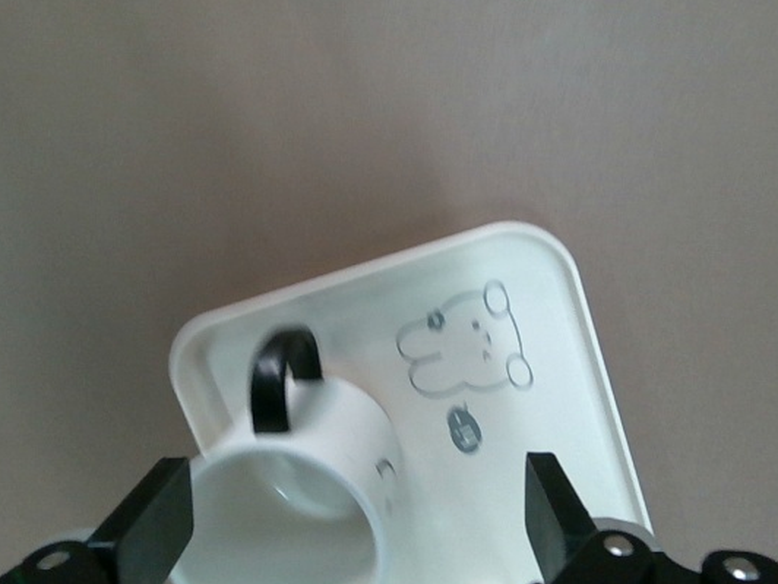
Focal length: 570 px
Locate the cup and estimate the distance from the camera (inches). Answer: (293, 527), 11.5 inches
